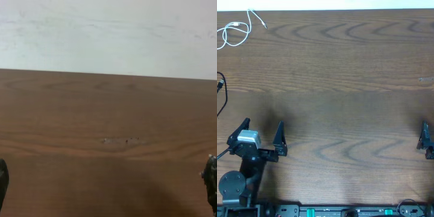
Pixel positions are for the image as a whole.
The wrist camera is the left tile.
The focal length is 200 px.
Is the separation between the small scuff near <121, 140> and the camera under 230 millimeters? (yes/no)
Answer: No.
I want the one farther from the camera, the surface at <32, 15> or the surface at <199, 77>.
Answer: The surface at <199, 77>.
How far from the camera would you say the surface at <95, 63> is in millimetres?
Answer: About 585 millimeters.
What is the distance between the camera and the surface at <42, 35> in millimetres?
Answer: About 540 millimeters.
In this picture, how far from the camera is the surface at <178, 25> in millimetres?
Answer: About 540 millimeters.
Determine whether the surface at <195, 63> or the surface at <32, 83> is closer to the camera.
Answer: The surface at <32, 83>.
